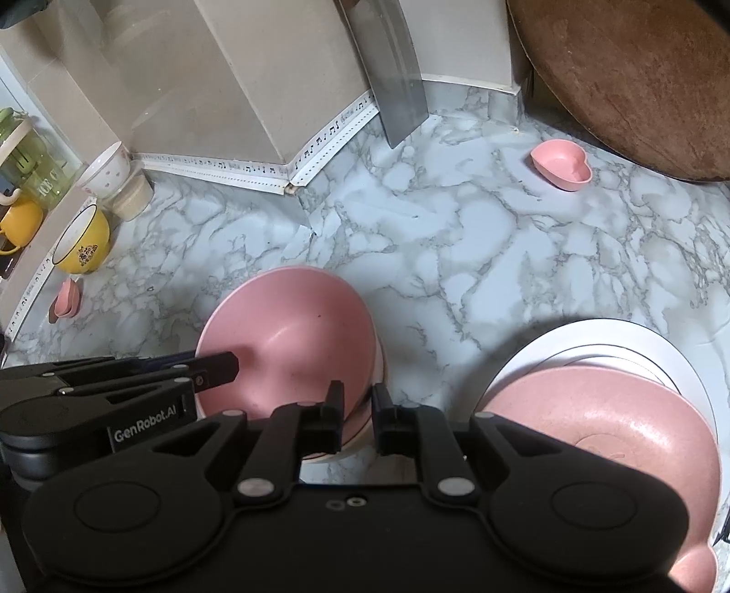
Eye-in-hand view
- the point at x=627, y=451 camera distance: 160 millimetres
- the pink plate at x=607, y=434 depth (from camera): 167 millimetres
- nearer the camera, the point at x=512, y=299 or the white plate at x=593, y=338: the white plate at x=593, y=338
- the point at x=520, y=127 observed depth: 355 millimetres
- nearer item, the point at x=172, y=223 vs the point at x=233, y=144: the point at x=233, y=144
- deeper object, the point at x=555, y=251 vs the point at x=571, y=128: the point at x=571, y=128
